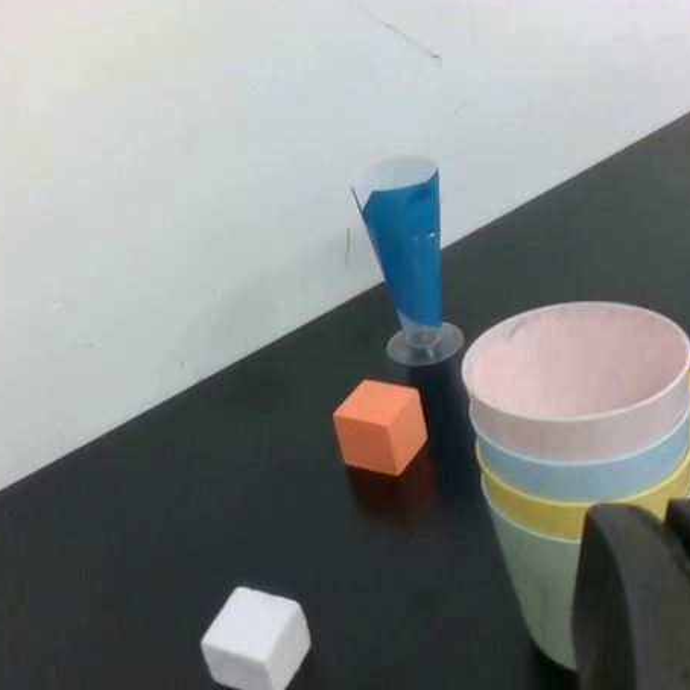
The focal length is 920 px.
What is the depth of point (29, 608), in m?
0.484
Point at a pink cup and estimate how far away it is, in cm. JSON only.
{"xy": [572, 379], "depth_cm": 35.8}
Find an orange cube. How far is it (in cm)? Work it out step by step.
Position in the image: (379, 423)
Edge pixels: (334, 418), (425, 435)
Apparent span = sqrt((425 - 334)^2 + (435 - 418)^2) = 93 px
Actual span ≈ 5.4 cm
Depth = focal length * actual span / apparent span = 920 * 5.4 / 93 = 53.4 cm
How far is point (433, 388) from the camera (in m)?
0.577
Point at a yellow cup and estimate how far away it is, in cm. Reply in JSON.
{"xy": [558, 519], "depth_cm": 32.0}
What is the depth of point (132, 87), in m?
0.552
